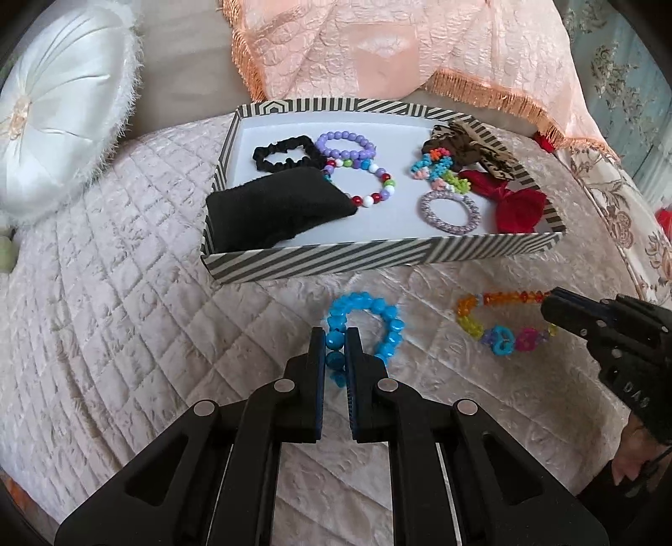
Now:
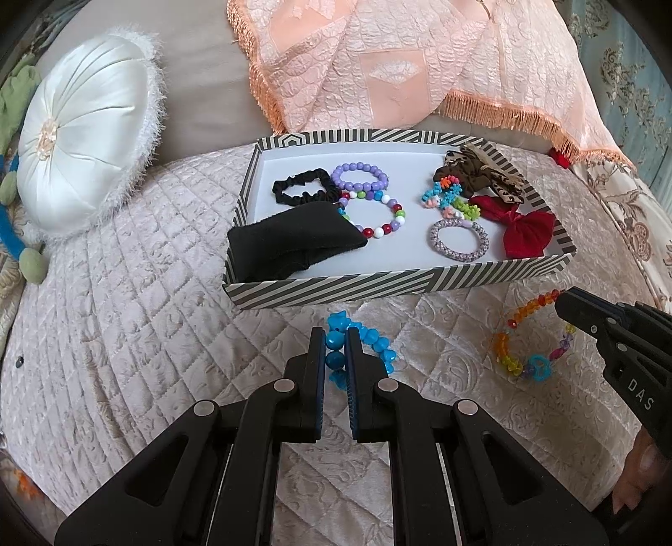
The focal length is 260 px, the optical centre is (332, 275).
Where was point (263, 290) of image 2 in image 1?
[246, 261]
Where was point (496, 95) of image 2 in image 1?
[486, 75]
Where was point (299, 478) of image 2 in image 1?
[298, 471]
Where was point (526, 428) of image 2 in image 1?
[526, 405]
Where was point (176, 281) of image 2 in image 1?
[149, 257]
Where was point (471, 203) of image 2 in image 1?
[460, 176]
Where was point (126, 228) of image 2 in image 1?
[97, 204]
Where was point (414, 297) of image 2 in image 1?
[407, 269]
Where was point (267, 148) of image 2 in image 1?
[247, 115]
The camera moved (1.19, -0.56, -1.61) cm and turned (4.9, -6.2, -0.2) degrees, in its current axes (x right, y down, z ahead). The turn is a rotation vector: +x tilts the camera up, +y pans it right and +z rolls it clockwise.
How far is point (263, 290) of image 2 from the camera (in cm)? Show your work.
Match in image 1: (246, 261)
Lens distortion: small
Corrected for the turn = (246, 261) rotated by (-4.9, 6.2, 0.2) degrees = (276, 283)
Disparity in x = 276 − 263 = 13 px
Pixels from centre = 276 − 332 = -56 px
Depth = (focal length × move right − pixels from centre × move ahead) / disparity = (260 × 1.19 − (-56) × (-1.61)) / 13 = (309.4 − 90.16) / 13 = 219.24 / 13 = 16.9 cm
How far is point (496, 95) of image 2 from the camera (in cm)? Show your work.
Match in image 1: (486, 75)
Lens distortion: too large to triangulate
Estimated depth ≈ 29.9 cm
